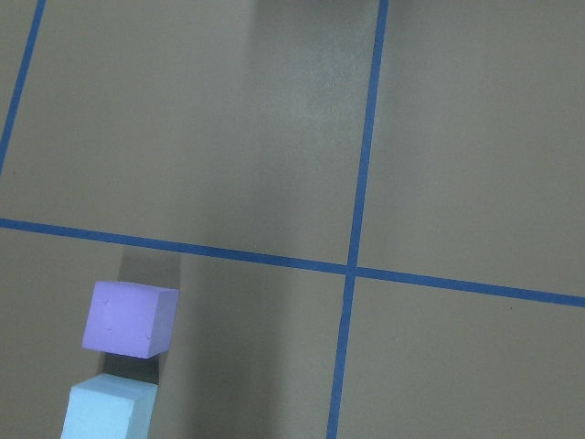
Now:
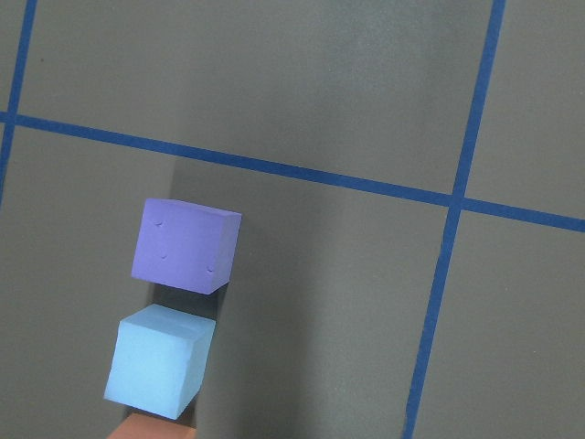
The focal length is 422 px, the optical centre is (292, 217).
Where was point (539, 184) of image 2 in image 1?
[412, 253]
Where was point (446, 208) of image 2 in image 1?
[343, 276]
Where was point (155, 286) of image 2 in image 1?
[105, 357]
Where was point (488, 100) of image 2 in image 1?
[368, 191]
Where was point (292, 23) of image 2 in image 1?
[217, 139]
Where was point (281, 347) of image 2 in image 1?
[215, 404]
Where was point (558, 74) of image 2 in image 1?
[417, 170]
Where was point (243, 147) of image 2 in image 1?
[180, 235]
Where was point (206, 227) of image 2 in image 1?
[145, 302]
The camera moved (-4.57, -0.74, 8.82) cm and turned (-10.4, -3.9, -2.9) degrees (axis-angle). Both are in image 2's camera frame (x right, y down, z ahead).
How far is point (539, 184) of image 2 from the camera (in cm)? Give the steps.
Same point in image 1: (412, 253)
Lens distortion: small
Corrected for the turn = (412, 253) rotated by (10.4, 3.9, 2.9) degrees = (444, 183)
Parallax in x = 444 − 539 = -95 px
Pixels from centre = 444 − 292 = 152 px
Depth = (focal length × move right − pixels from centre × move ahead) ÷ parallax = (422 × (-4.57) − 152 × 8.82) ÷ (-95) = (-1928.54 − 1340.64) ÷ (-95) = -3269.18 ÷ (-95) = 34.4 cm
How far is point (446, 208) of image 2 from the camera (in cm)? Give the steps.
Same point in image 1: (343, 276)
Lens distortion: small
Corrected for the turn = (343, 276) rotated by (10.4, 3.9, 2.9) degrees = (371, 202)
Parallax in x = 371 − 446 = -75 px
Pixels from centre = 371 − 292 = 79 px
Depth = (focal length × move right − pixels from centre × move ahead) ÷ parallax = (422 × (-4.57) − 79 × 8.82) ÷ (-75) = (-1928.54 − 696.78) ÷ (-75) = -2625.32 ÷ (-75) = 35.0 cm
